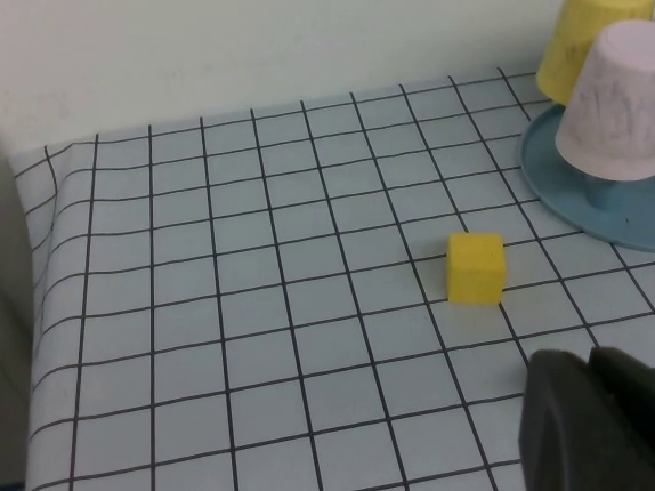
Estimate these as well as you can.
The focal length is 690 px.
Query: Hey, how wide's the yellow block at pixel (475, 263) (centimetres)? Just the number.
Result: 3.9
